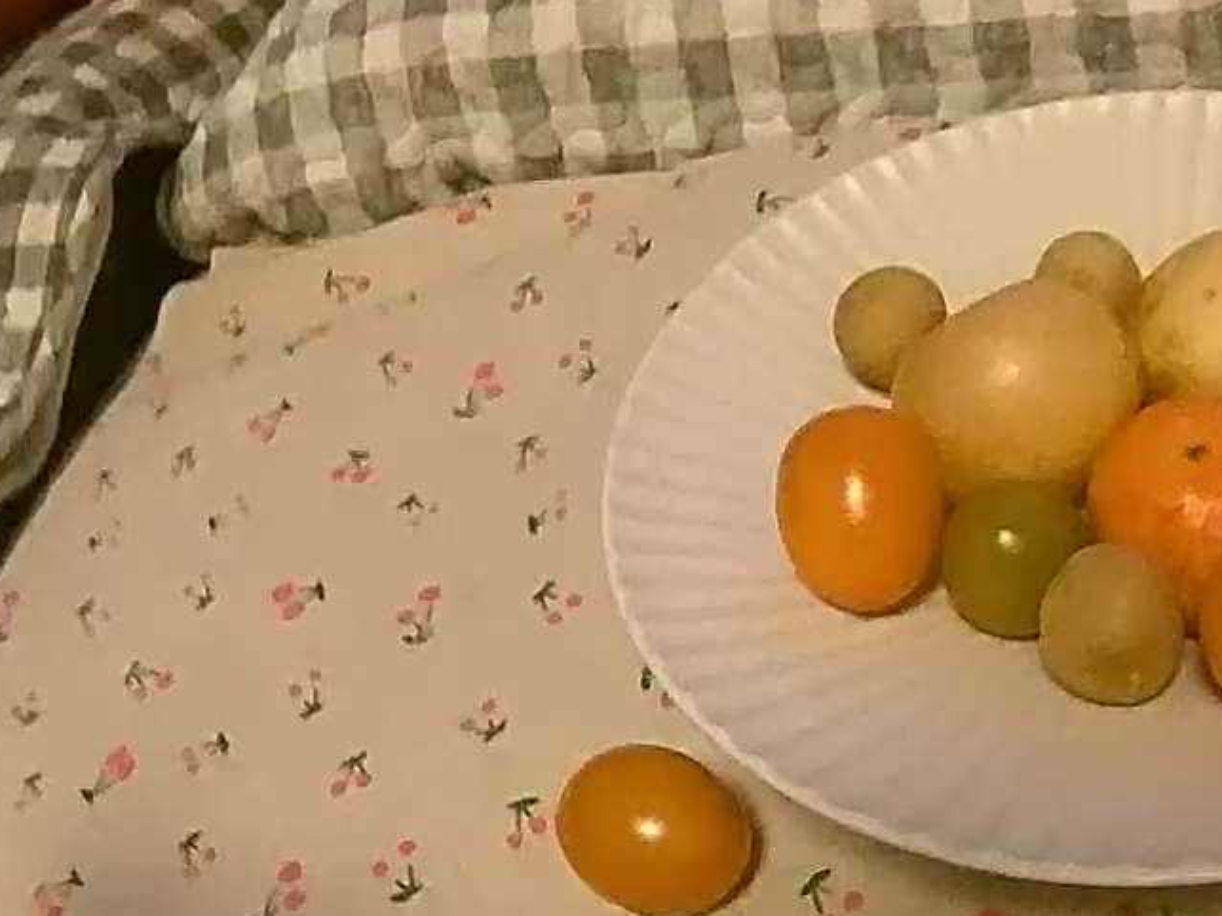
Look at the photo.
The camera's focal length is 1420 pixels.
Is the glossy orange tomato seen at <850, 495> narrow enough for gripper fingers that max out at 7 centimeters?
Yes.
Considering only horizontal position, should the glossy orange tomato seen at <850, 495> be moved right or left to be centred in the frame?
Left.
